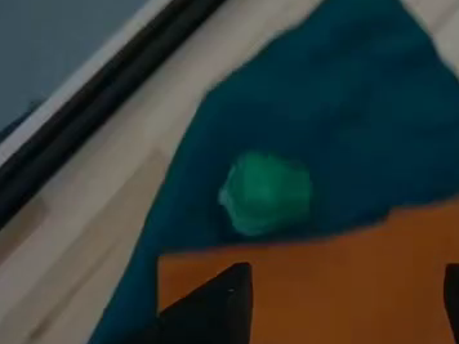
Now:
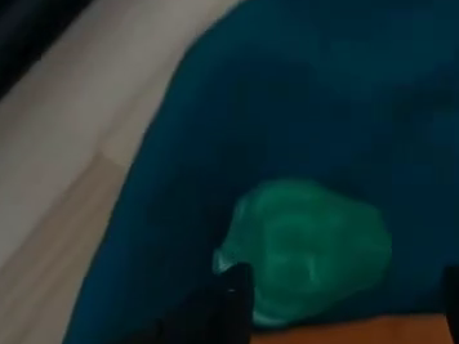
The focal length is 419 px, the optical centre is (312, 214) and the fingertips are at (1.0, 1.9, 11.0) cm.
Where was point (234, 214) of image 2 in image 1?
[228, 173]
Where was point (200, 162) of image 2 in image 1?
[211, 151]
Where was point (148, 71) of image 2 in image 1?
[191, 98]
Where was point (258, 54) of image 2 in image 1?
[242, 97]
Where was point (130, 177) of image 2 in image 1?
[172, 165]
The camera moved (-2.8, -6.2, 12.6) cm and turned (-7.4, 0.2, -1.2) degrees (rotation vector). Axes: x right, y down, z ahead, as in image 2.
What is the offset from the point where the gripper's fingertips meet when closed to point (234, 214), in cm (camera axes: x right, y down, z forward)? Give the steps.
Match in image 1: (228, 173)
Lens distortion: small
Corrected for the turn = (228, 173) rotated by (7.4, -0.2, 1.2) degrees = (226, 115)
Shift in y = 115 - 214 = -99 px
Pixels from centre = 115 - 214 = -99 px
Depth = (focal length * move down - pixels from centre * move ahead) / shift = (419 * (-6.2) - (-99) * 12.6) / (-99) = (-2597.8 - (-1247.4)) / (-99) = -1350.4 / (-99) = 13.6 cm
Right of the camera = (x - centre x) * depth / focal length = (234 - 312) * 13.6 / 419 = -2.5 cm
Down from the camera = (y - centre y) * depth / focal length = (214 - 214) * 13.6 / 419 = 0.0 cm
From the fingertips = (right, down, depth) - fingertips = (-2.5, 0.0, 13.6) - (1.0, 1.9, 11.0) = (-3.5, -1.9, 2.6) cm
If I closed now, would that point be between the fingertips? no
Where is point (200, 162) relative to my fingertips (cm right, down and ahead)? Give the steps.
Match in image 1: (211, 151)
Lens distortion: small
Corrected for the turn = (211, 151) rotated by (7.4, -0.2, 1.2) degrees = (208, 92)
Shift in y = 92 - 162 = -70 px
Pixels from centre = 92 - 214 = -122 px
Depth = (focal length * move down - pixels from centre * move ahead) / shift = (419 * (-6.2) - (-122) * 12.6) / (-70) = (-2597.8 - (-1537.2)) / (-70) = -1060.6 / (-70) = 15.2 cm
Right of the camera = (x - centre x) * depth / focal length = (200 - 312) * 15.2 / 419 = -4.1 cm
Down from the camera = (y - centre y) * depth / focal length = (162 - 214) * 15.2 / 419 = -1.9 cm
From the fingertips = (right, down, depth) - fingertips = (-4.1, -1.9, 15.2) - (1.0, 1.9, 11.0) = (-5.1, -3.8, 4.2) cm
If I closed now, would that point be between the fingertips? no
